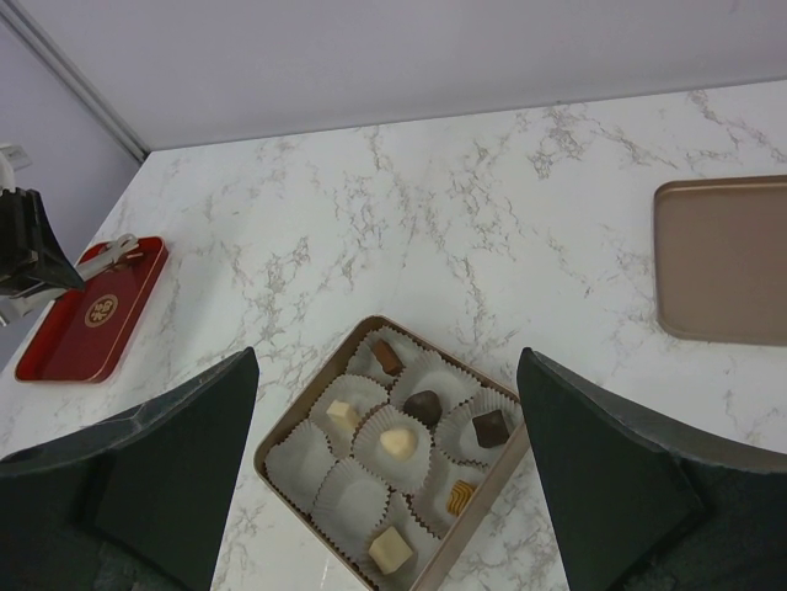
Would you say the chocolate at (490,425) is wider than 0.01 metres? Yes
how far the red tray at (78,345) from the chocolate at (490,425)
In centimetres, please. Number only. 58.7
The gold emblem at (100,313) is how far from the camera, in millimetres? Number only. 694
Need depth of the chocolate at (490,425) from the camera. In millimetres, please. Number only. 415
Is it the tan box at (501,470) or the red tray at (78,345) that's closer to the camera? tan box
